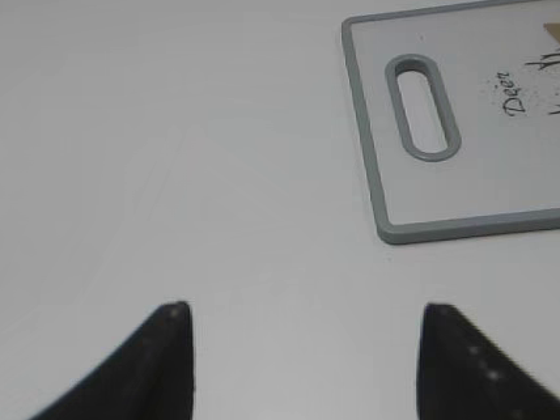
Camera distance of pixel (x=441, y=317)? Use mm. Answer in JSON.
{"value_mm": 109}
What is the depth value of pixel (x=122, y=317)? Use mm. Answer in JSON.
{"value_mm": 392}
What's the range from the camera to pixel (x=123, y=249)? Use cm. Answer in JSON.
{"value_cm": 42.2}
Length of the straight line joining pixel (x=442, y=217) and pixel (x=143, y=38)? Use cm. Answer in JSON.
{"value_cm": 31.1}
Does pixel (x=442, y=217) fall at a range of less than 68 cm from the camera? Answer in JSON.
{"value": true}
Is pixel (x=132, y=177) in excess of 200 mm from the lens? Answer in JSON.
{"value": true}
